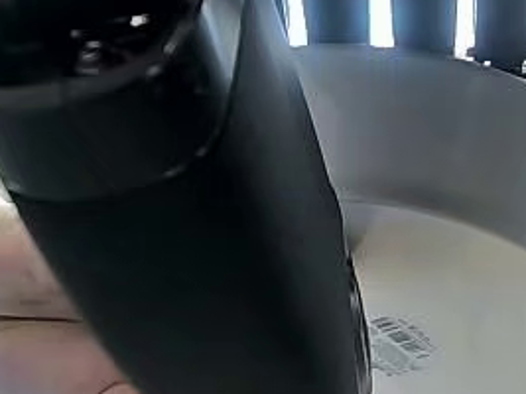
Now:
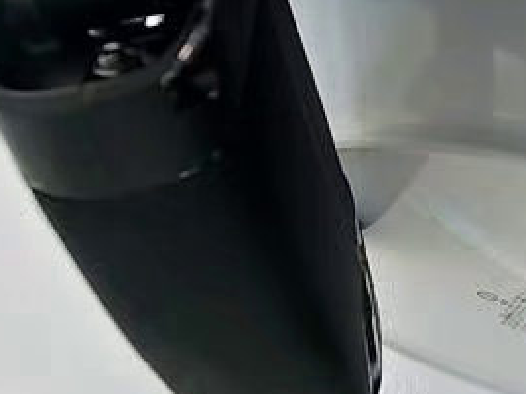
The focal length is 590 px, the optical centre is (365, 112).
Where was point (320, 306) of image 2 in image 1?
on the gripper
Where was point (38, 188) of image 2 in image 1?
on the gripper
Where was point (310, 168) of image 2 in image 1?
on the gripper
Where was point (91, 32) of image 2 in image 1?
on the gripper
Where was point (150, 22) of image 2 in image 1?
moved
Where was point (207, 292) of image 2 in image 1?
on the gripper
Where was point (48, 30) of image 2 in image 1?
on the gripper
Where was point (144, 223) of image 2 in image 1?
on the gripper
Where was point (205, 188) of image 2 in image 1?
on the gripper
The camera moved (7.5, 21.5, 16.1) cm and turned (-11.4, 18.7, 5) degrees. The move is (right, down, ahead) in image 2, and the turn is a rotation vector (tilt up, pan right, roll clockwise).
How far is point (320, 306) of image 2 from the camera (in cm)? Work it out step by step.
In image 1: it moves with the camera, so can't triangulate
Depth ≈ 7.6 cm
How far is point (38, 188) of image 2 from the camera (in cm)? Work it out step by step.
In image 1: it moves with the camera, so can't triangulate
Depth ≈ 6.3 cm
